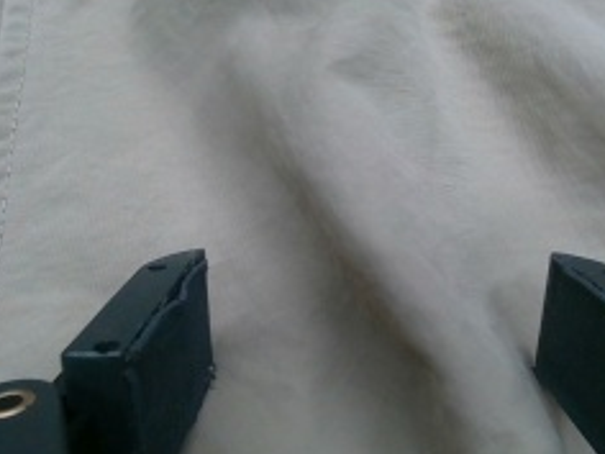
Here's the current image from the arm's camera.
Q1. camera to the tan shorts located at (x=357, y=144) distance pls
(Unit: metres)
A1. ~0.136 m

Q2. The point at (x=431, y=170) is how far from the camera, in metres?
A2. ~0.138 m

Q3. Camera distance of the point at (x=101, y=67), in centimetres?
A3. ~16.6 cm

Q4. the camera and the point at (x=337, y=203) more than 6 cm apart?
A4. yes

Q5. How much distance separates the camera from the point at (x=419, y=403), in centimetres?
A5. ~10.1 cm

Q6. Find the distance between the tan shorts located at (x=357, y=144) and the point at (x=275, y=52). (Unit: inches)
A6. ~1.8 in

